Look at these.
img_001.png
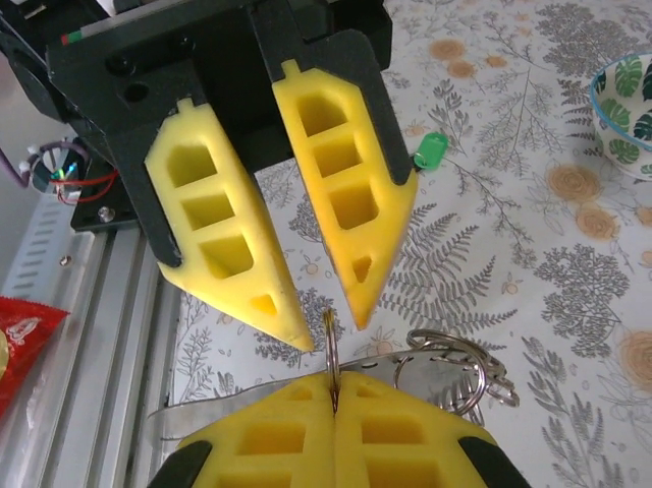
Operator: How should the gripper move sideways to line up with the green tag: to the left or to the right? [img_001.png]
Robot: Right
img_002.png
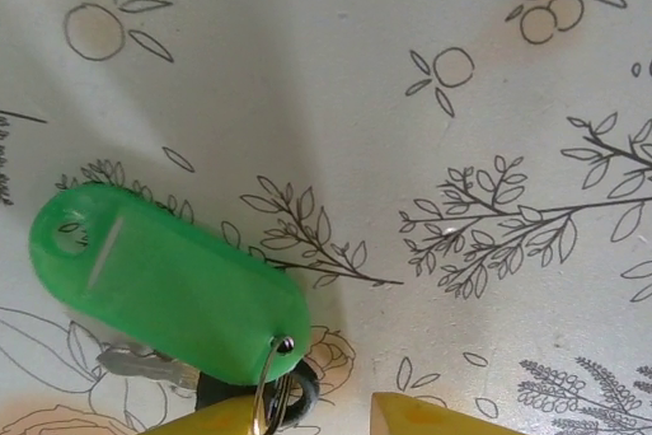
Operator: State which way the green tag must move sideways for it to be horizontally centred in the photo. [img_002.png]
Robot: Right
